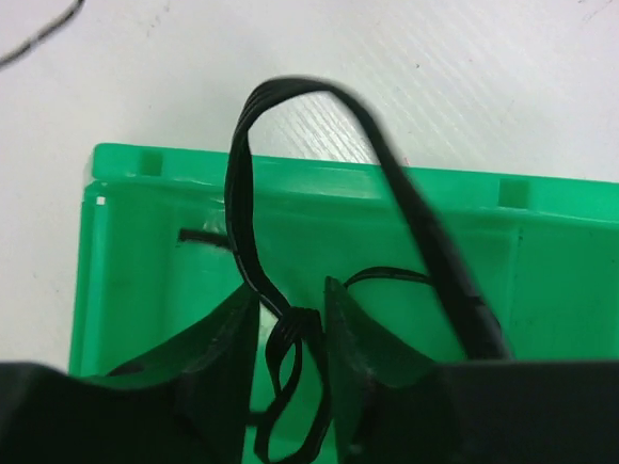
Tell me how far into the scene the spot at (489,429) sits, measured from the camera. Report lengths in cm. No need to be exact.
approximately 3 cm
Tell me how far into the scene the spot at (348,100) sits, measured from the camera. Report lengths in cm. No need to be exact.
approximately 18 cm
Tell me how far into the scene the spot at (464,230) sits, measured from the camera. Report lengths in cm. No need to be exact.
approximately 17 cm
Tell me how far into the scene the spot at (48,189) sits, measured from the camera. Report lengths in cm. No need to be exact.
approximately 20 cm
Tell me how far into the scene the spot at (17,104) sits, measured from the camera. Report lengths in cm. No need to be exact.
approximately 20 cm
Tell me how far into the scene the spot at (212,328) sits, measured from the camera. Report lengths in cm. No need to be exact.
approximately 10 cm
